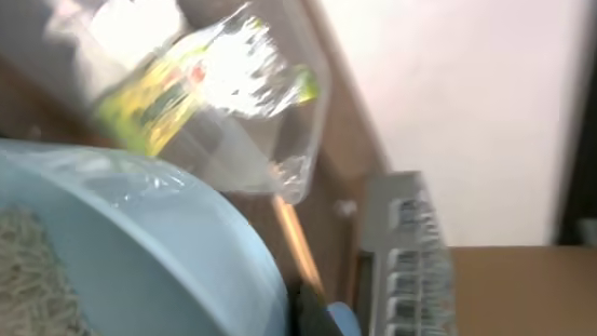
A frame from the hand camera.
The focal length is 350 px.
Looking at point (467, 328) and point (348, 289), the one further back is point (467, 328).
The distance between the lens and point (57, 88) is 0.187 m.
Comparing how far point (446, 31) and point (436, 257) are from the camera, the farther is point (436, 257).
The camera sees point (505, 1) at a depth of 0.521 m.
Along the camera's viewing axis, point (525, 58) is 0.593 m out.
